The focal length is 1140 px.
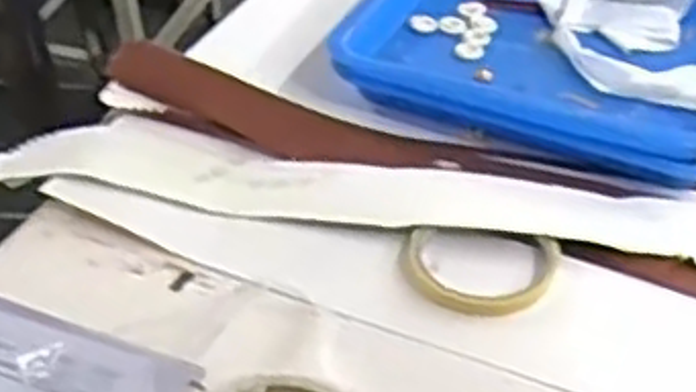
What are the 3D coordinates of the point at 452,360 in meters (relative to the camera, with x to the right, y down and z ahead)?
(0.057, 0.090, 0.619)

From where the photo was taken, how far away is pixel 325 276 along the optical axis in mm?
654

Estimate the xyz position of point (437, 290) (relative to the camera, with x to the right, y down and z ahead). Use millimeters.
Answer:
(51, 54, 649)

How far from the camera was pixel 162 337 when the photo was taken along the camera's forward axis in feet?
2.064

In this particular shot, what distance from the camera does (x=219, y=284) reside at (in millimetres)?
657

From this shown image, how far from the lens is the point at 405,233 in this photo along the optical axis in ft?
2.229

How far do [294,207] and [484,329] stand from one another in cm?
14.5

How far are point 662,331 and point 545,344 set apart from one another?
67 millimetres

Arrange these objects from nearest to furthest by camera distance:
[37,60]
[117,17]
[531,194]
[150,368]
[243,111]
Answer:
1. [150,368]
2. [531,194]
3. [243,111]
4. [37,60]
5. [117,17]

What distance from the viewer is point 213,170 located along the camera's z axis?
73.1cm

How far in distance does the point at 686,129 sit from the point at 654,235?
0.297 feet

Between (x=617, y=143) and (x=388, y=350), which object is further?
(x=617, y=143)

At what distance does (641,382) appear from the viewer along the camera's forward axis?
614 mm

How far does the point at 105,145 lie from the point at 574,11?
34.7 centimetres

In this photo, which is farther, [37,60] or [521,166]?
[37,60]

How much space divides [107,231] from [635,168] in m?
0.329

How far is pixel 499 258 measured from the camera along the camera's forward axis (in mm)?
668

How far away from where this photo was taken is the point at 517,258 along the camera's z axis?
0.667 metres

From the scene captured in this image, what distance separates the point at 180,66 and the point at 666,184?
1.094 ft

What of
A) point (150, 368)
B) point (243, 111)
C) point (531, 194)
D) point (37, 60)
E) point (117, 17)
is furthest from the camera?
point (117, 17)

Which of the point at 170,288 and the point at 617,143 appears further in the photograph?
the point at 617,143

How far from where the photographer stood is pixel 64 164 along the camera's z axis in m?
0.722

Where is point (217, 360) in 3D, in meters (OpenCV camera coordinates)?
(-0.070, 0.088, 0.614)
